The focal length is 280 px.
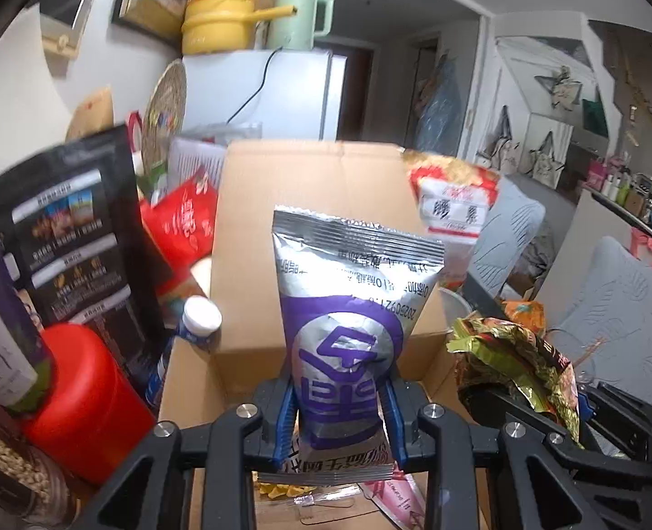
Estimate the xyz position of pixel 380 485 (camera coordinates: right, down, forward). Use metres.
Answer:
(0.047, 0.195, 0.187)

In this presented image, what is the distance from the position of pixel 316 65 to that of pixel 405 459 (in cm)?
92.8

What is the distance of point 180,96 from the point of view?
45.1cm

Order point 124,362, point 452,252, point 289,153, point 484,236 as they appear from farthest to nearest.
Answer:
1. point 484,236
2. point 452,252
3. point 289,153
4. point 124,362

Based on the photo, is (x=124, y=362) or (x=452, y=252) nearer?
(x=124, y=362)

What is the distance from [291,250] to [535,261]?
207.2 cm

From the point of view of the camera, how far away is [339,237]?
93 mm

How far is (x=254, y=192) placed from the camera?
0.29 metres

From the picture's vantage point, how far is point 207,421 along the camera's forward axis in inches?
6.79

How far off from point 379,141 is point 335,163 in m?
3.28

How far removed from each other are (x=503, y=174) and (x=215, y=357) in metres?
2.15

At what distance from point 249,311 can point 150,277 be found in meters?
0.10

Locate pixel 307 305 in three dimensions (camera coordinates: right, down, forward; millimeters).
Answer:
(-6, 12, 85)

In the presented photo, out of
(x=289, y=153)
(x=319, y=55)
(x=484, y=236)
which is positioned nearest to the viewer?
(x=289, y=153)

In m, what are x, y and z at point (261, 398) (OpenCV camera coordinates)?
(-0.022, 0.044, 0.083)

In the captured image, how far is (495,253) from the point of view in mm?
545

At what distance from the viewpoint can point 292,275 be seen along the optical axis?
8.9 centimetres

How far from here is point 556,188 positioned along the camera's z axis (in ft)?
5.80

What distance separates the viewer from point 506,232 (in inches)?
20.65

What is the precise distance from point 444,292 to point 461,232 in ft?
0.30

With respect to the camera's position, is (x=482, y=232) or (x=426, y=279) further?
(x=482, y=232)

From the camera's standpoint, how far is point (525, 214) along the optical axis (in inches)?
18.93

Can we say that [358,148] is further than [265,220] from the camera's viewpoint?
Yes
